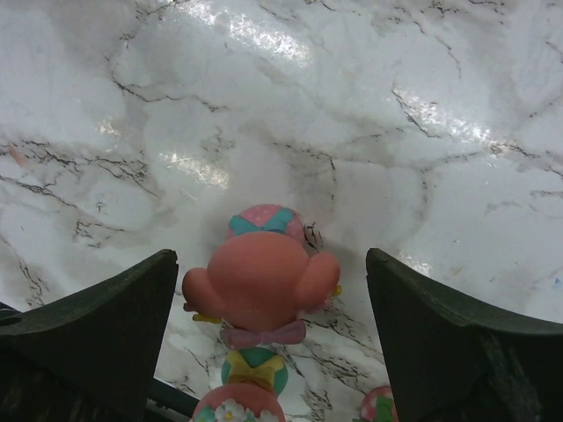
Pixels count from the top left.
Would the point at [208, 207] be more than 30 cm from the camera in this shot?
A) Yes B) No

B

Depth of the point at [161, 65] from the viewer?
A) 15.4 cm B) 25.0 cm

A

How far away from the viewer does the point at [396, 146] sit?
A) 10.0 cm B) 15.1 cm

B

